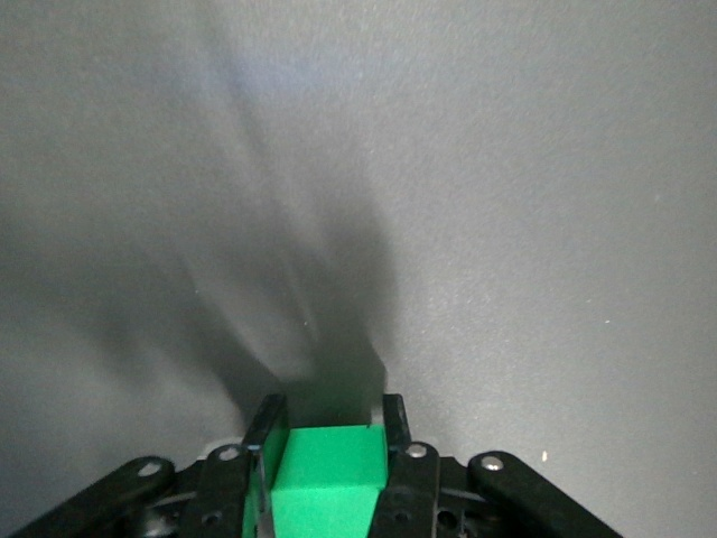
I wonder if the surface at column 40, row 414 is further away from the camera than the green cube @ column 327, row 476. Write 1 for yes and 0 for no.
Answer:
1
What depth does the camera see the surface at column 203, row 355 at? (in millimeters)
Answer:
152
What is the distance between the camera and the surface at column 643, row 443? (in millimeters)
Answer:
182
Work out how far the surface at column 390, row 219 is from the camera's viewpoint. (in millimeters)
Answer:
145
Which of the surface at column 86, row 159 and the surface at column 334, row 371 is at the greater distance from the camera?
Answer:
surface at column 334, row 371
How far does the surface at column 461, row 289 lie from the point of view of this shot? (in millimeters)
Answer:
155
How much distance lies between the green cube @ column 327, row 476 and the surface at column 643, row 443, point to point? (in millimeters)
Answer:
142
